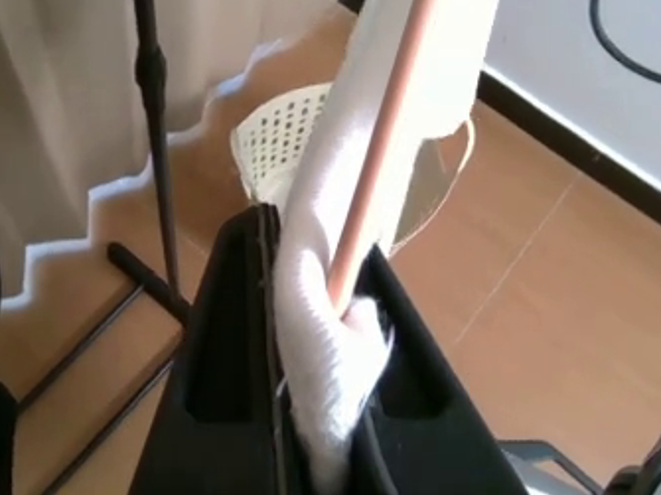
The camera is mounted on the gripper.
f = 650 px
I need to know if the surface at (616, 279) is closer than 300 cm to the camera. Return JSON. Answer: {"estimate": true}
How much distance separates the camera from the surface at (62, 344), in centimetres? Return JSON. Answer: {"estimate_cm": 131.6}
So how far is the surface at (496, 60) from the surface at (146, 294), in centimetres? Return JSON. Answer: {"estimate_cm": 102.9}
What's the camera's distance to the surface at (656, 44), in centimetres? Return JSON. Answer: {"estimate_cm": 139.2}
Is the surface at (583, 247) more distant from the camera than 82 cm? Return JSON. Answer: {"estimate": true}
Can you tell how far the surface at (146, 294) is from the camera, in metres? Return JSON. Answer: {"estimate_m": 1.404}
